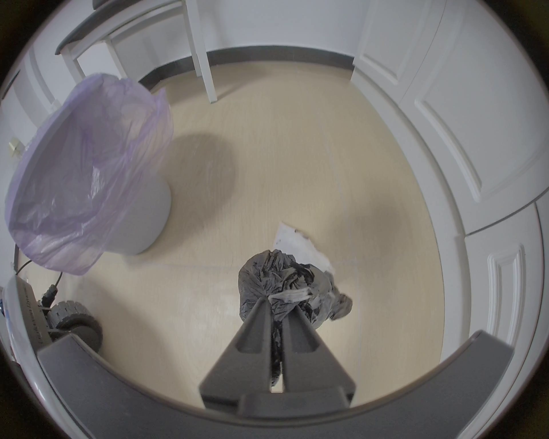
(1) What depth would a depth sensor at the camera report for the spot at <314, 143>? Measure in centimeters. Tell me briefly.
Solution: The spot at <314, 143> sits 31.9 cm from the camera.
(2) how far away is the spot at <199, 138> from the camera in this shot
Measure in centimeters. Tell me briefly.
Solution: The depth of the spot at <199, 138> is 32.2 cm.
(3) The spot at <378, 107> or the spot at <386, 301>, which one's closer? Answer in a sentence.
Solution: In this photo, of the spot at <386, 301> and the spot at <378, 107>, the one closer to the camera is the spot at <386, 301>.
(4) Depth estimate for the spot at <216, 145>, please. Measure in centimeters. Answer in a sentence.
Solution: In camera coordinates, the spot at <216, 145> has a depth of 31.3 cm.
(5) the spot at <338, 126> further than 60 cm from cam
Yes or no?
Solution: No
